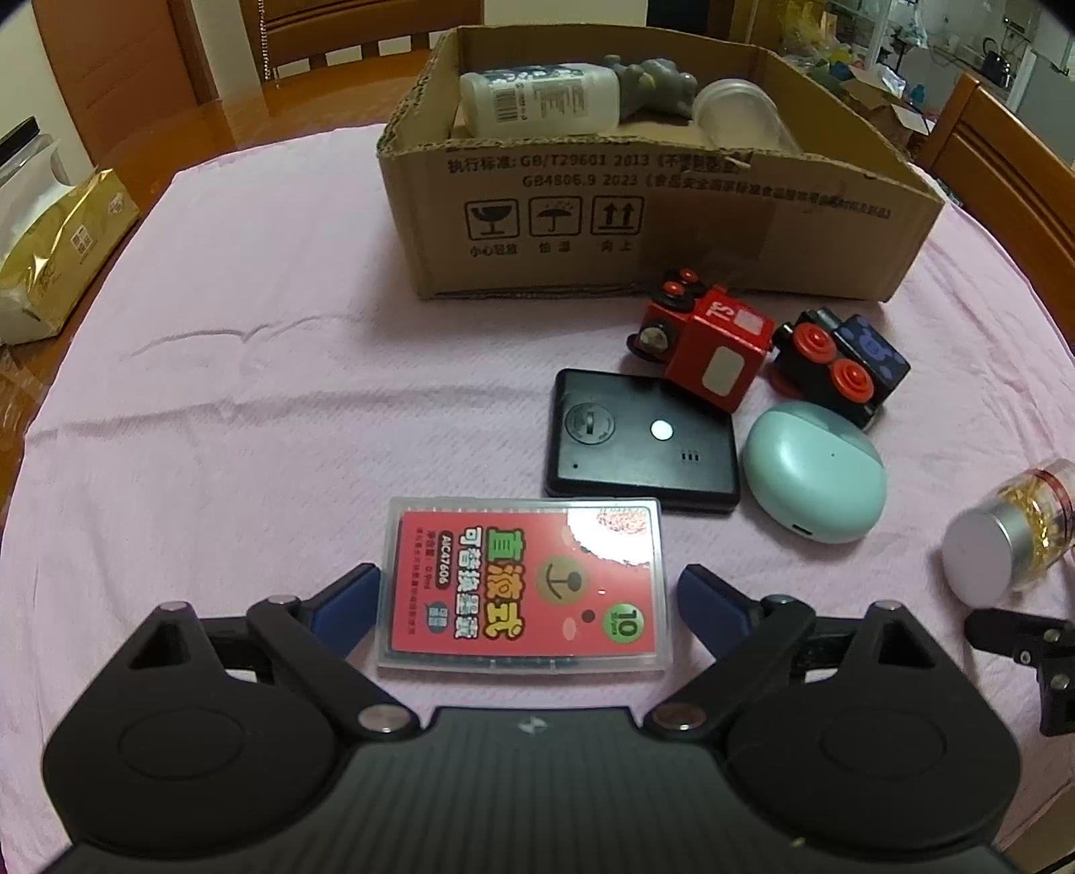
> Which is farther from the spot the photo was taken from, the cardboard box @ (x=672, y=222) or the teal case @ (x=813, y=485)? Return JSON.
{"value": "cardboard box"}
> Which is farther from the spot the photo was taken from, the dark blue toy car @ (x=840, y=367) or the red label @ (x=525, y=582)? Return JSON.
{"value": "dark blue toy car"}
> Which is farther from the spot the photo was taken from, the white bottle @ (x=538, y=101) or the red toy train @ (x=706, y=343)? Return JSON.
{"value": "white bottle"}
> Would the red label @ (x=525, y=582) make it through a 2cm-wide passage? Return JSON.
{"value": false}
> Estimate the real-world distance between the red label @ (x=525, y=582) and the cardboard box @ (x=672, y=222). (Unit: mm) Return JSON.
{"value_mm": 147}
